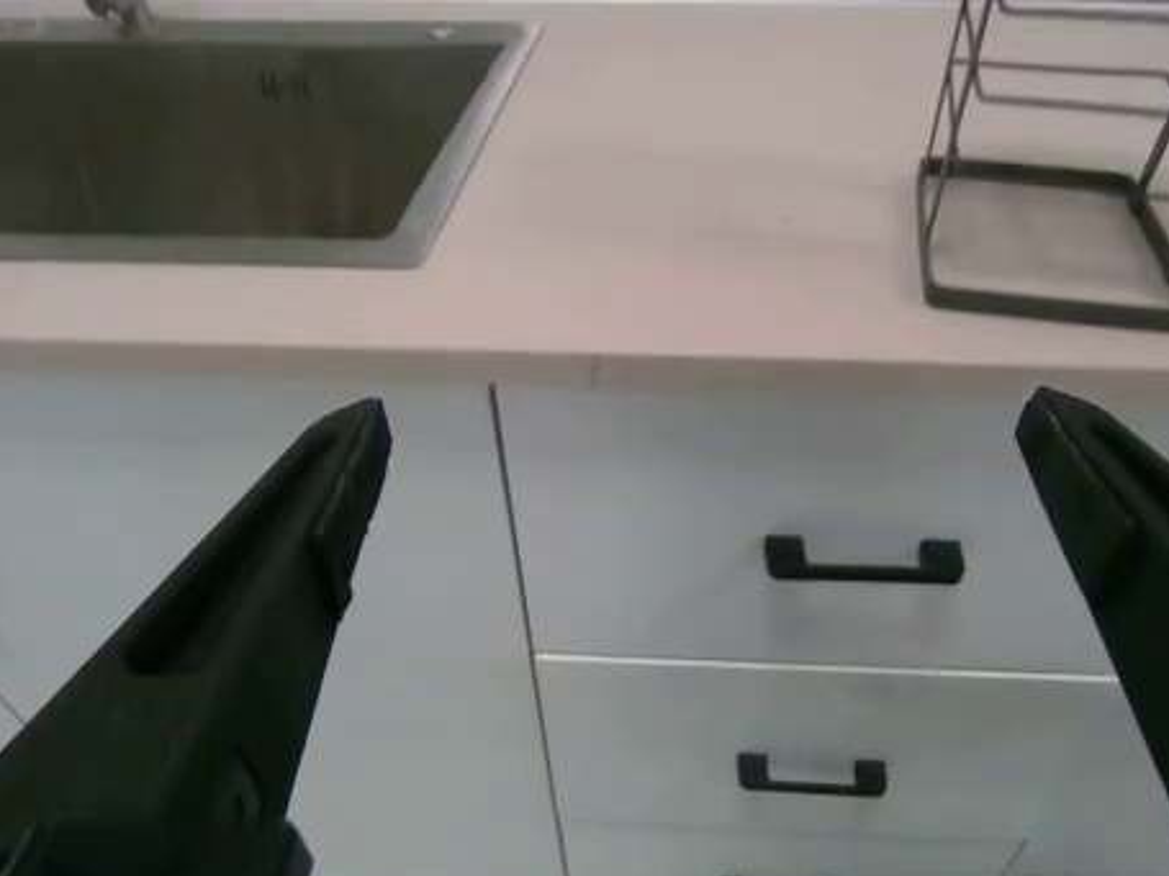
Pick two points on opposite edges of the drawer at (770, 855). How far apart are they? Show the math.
Real size ≈ 35.0 cm
Edges: (569, 855), (1013, 855)
Size in pixels = 1013 - 569 = 444 px
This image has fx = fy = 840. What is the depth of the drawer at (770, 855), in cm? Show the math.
Depth = focal length · real size / size in pixels = 840 · 35.0 / 444 = 66.2 cm
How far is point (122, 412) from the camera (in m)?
0.38
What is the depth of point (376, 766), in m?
0.58
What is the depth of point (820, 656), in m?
0.48
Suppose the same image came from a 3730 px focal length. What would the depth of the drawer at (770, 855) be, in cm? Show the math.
Depth = focal length · real size / size in pixels = 3730 · 35.0 / 444 = 294.0 cm
